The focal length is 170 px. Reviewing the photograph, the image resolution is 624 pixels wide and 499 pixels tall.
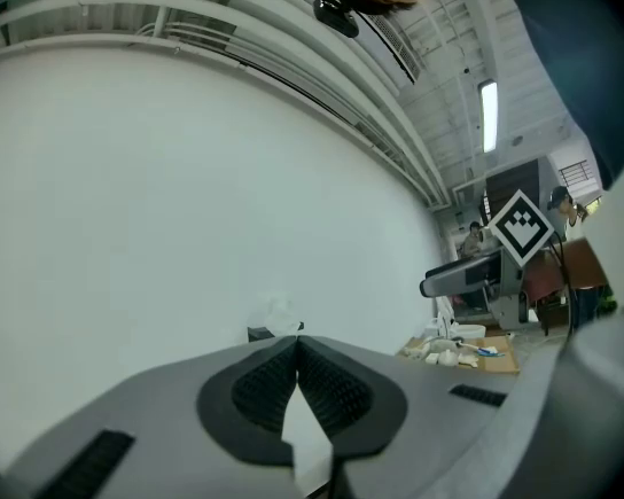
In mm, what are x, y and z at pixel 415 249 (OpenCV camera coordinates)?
(1164, -5, 1814)

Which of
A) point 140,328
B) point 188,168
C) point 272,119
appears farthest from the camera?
point 272,119

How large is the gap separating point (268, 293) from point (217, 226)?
279mm

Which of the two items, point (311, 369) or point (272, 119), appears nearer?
point (311, 369)

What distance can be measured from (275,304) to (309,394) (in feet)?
1.637

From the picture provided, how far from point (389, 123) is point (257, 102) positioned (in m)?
1.081

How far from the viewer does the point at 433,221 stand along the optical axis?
3.246m

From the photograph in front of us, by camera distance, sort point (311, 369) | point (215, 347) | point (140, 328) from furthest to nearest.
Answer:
point (215, 347), point (140, 328), point (311, 369)

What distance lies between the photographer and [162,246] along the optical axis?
376 millimetres

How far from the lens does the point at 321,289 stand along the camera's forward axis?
0.725m

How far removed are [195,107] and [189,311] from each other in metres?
0.812

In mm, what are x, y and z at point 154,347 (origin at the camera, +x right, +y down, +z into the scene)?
(-393, 248, 297)

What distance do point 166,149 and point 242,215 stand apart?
0.361 metres

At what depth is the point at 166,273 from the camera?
0.369m

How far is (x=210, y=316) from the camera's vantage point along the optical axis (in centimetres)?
42.0

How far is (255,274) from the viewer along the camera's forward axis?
1.794 ft

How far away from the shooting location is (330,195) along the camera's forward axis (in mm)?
952

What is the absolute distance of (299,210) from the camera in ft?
2.494

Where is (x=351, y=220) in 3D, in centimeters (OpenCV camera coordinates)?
(23.7, -17.2, 102.5)

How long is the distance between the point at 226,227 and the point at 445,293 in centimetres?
56.9

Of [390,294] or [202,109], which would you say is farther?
[390,294]

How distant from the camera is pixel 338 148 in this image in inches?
47.30

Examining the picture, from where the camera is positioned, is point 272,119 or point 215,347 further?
point 272,119
